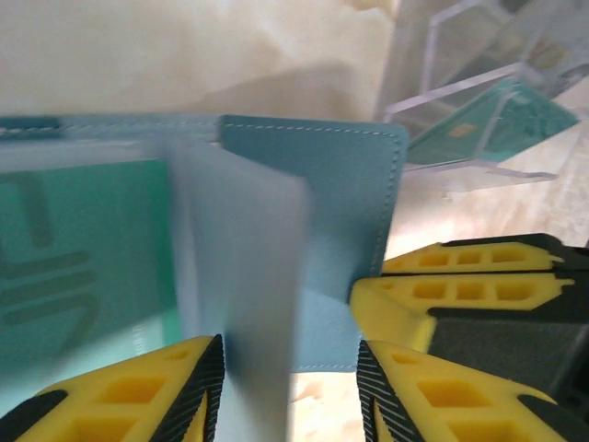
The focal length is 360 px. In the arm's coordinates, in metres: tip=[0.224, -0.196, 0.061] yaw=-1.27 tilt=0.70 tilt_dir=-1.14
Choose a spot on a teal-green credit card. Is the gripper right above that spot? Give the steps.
Teal-green credit card: pixel (84, 267)
Going straight down, the gripper lands at: (204, 282)
Error right in the picture: about -0.037 m
Error up in the picture: about 0.020 m
Picture right, in the arm's axes = (cos(yaw), sin(yaw)) = (cos(-1.27), sin(-1.27)) = (0.296, -0.955)
Picture up, in the arm's axes = (-sin(yaw), cos(yaw)) = (0.955, 0.296)
Move = error right * picture right + error up * picture up = -0.037 * (0.296, -0.955) + 0.020 * (0.955, 0.296) = (0.008, 0.041) m
Goal = tip + move = (0.224, -0.196) + (0.008, 0.041) = (0.232, -0.155) m
Distance to move = sqrt(0.008^2 + 0.041^2) = 0.042 m
Lined up (within 0.02 m)? 0.042 >= 0.02, so no
